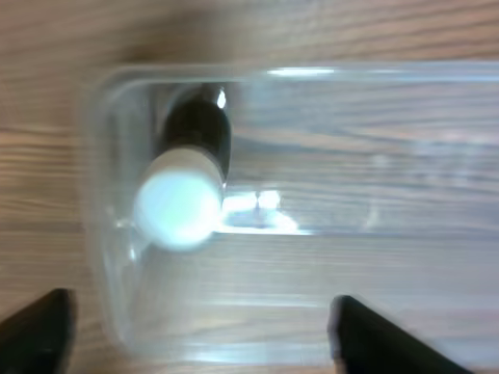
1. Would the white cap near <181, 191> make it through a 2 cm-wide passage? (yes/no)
no
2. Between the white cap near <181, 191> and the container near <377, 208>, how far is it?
about 16.6 cm
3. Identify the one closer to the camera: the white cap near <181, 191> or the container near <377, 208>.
the white cap
